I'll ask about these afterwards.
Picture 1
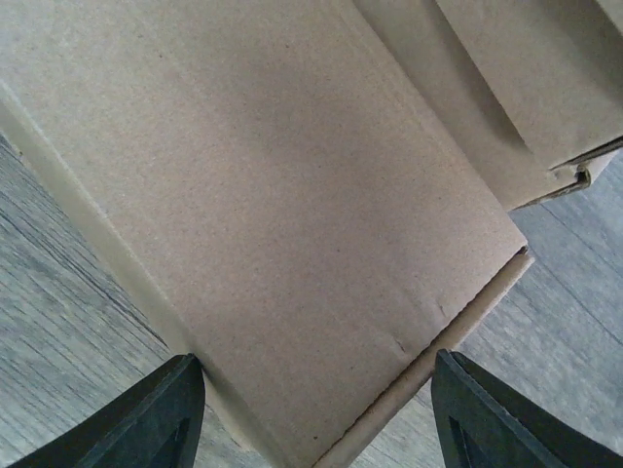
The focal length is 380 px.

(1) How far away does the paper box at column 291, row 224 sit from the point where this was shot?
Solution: 8.4 centimeters
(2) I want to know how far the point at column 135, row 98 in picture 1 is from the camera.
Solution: 7.7 centimeters
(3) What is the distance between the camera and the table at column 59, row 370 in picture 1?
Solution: 11.5 centimeters
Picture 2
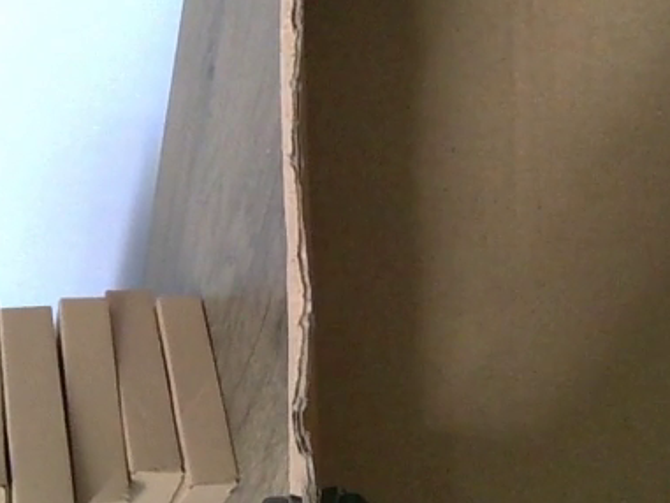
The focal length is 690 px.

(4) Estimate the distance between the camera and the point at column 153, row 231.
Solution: 62.8 centimeters
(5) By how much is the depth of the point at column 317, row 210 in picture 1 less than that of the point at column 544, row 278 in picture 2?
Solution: 5.1 centimeters
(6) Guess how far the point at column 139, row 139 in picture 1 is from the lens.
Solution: 7.7 centimeters
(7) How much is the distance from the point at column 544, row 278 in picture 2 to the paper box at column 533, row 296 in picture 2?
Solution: 0.4 centimeters
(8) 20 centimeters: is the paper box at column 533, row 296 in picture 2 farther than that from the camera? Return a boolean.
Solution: false
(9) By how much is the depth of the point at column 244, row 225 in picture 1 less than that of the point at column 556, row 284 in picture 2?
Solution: 5.8 centimeters
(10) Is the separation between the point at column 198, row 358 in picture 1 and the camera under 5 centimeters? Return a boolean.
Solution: false
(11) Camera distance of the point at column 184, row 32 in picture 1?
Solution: 8.4 centimeters
